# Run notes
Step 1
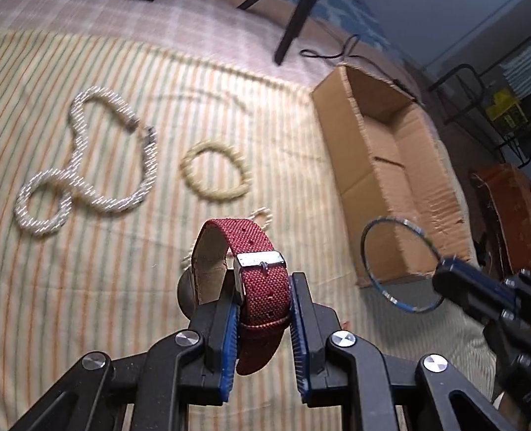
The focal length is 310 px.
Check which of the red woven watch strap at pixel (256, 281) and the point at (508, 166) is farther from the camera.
The point at (508, 166).
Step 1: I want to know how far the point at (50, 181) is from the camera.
17.9 centimeters.
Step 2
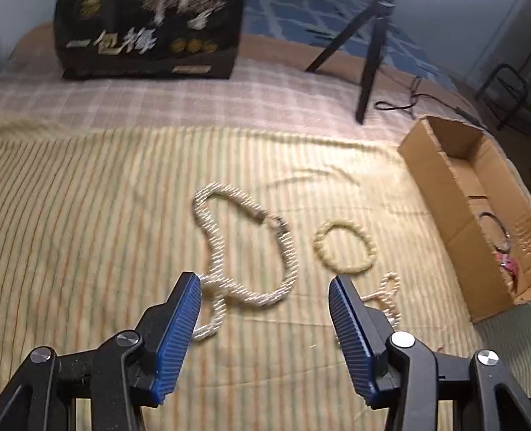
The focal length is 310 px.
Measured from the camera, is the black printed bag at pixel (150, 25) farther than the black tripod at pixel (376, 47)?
No.
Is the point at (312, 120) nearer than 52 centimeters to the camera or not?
Yes.
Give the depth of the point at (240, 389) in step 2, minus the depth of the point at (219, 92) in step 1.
-10.5 centimeters.
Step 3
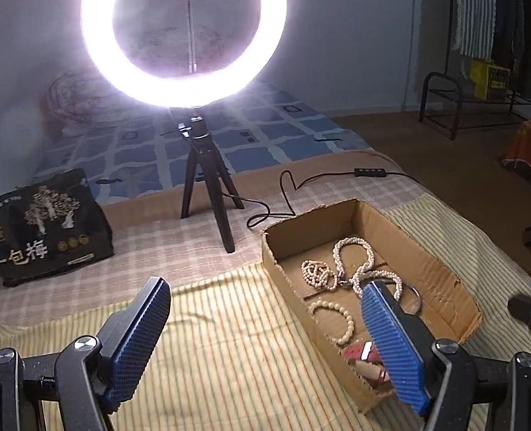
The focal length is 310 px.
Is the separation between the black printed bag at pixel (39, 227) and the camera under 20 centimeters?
No.
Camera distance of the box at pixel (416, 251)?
36.2 centimeters.
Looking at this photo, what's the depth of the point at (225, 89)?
38.2 centimeters.
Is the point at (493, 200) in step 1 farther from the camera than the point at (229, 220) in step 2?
Yes.
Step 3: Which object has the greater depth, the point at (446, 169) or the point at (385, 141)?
The point at (385, 141).
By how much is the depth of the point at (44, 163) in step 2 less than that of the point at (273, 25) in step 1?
18.4 centimeters.
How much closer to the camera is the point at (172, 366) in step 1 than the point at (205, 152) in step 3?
35.6 centimeters.
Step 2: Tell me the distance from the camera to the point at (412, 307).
25.6 centimeters.
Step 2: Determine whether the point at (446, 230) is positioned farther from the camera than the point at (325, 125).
No.
